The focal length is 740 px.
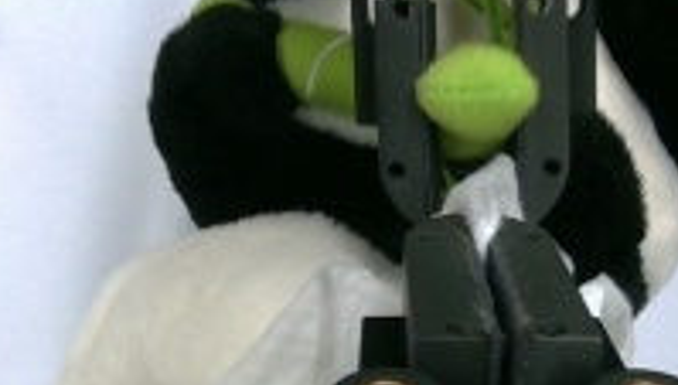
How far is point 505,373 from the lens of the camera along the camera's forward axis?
3.07 inches

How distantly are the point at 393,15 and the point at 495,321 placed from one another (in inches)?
2.45

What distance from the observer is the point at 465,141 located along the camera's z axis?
0.127 m

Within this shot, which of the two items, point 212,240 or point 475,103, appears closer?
point 475,103

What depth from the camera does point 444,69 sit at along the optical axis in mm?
121

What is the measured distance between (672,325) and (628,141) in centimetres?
11.8

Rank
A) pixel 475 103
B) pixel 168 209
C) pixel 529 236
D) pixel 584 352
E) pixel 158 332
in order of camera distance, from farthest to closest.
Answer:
pixel 168 209
pixel 158 332
pixel 475 103
pixel 529 236
pixel 584 352

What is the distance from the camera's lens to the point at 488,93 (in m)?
0.118

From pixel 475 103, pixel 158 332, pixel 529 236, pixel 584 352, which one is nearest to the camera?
pixel 584 352

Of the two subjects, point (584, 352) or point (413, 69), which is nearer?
point (584, 352)

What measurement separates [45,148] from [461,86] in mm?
224

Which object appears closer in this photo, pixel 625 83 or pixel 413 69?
pixel 413 69

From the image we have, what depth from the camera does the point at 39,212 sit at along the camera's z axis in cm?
28.5

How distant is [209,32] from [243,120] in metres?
0.020

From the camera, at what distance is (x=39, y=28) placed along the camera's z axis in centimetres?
32.9

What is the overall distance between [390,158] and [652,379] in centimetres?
7.1

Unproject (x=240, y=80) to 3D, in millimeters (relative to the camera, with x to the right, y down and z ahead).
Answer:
(-20, -24, 161)

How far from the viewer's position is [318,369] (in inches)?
4.04

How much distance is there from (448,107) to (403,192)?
2.0cm

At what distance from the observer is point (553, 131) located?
0.406 ft

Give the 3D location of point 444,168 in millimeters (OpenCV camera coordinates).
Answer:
(20, -4, 136)

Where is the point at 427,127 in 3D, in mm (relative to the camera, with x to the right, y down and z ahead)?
(16, -11, 128)

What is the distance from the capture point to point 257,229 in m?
0.159
